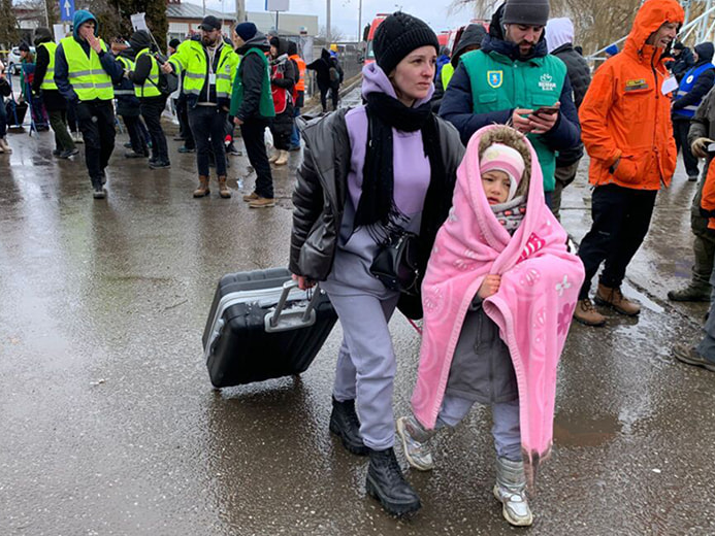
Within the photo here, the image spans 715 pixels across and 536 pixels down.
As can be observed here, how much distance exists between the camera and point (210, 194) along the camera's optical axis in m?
7.90

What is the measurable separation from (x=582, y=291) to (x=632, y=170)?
2.89 ft

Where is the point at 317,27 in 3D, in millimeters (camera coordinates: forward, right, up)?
(65782, -4202, 25173)

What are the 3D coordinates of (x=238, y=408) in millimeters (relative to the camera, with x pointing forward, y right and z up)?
(3229, -608, -722)

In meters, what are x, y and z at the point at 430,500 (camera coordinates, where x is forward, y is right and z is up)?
(2.62, 0.31, -0.97)

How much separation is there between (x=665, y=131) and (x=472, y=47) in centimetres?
174

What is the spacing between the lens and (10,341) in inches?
153

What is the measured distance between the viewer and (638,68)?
3973 millimetres

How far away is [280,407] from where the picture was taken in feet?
10.7

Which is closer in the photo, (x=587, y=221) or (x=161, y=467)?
(x=161, y=467)

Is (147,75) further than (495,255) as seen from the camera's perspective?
Yes

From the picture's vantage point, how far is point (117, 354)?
12.4ft

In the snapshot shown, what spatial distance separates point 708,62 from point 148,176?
8.12 m

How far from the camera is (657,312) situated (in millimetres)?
4640

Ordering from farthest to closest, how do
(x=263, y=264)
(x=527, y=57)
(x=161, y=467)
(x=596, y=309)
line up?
(x=263, y=264), (x=596, y=309), (x=527, y=57), (x=161, y=467)

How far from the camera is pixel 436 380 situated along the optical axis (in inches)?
96.2

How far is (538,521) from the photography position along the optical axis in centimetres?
252

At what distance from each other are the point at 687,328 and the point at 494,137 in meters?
2.88

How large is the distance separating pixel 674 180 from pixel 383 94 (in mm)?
8433

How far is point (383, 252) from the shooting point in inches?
98.2

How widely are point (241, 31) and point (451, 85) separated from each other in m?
4.06

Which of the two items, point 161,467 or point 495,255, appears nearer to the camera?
point 495,255

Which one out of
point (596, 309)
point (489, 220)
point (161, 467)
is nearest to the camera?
point (489, 220)
